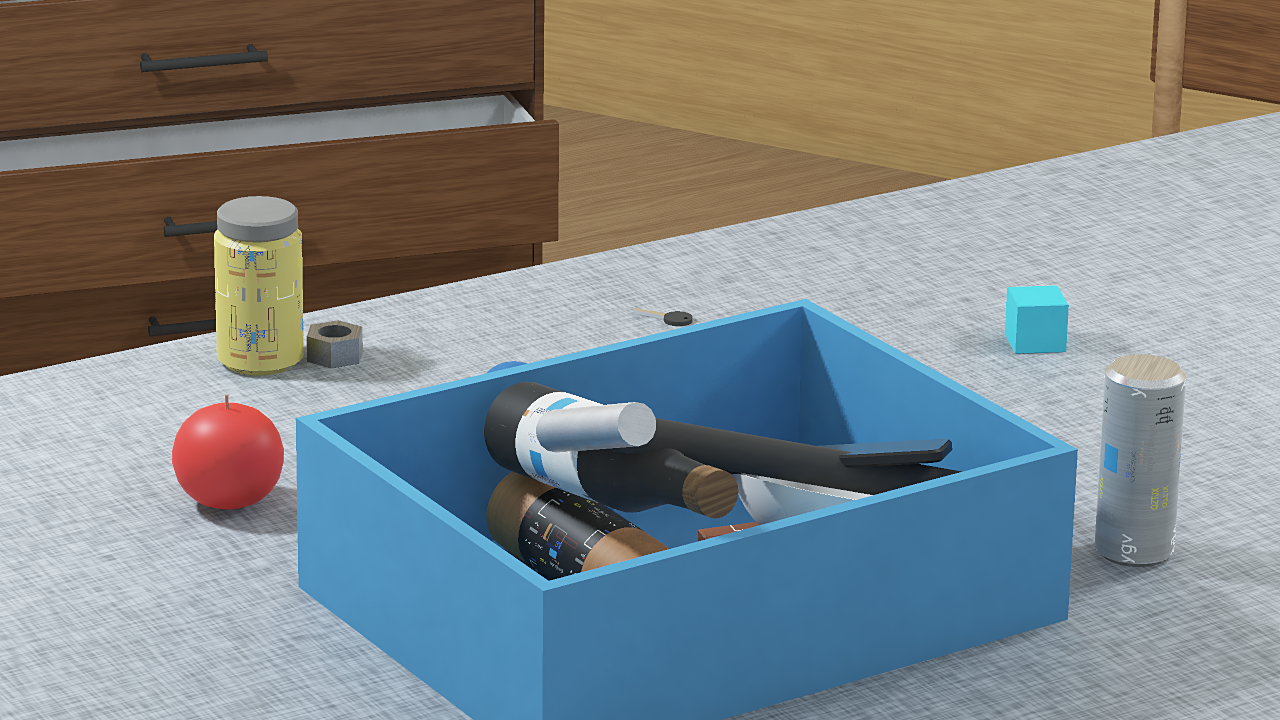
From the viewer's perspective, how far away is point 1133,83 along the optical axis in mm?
5806

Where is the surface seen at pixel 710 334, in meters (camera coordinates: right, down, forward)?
(0.048, -0.017, 2.968)

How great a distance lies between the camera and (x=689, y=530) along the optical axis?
2.943 metres

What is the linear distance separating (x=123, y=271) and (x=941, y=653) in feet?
5.815

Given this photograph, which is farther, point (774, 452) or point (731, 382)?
point (731, 382)

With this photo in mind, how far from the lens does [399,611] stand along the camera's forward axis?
274.5cm

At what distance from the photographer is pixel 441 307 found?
3.314m

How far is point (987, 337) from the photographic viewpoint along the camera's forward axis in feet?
10.744

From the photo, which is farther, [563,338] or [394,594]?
[563,338]

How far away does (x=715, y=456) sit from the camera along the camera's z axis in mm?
2747

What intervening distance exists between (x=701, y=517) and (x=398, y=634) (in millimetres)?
293

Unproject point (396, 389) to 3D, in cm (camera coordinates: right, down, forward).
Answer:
(-17.6, 2.1, 316.6)

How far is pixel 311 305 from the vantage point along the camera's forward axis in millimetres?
4561

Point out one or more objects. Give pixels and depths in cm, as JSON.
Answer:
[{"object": "jar", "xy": [258, 285], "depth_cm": 315.3}, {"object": "can", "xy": [1140, 460], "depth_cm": 287.4}]

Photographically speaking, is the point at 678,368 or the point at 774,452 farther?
the point at 678,368

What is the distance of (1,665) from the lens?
2749 mm

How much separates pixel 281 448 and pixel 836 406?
37.8cm

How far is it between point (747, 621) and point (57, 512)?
0.541m
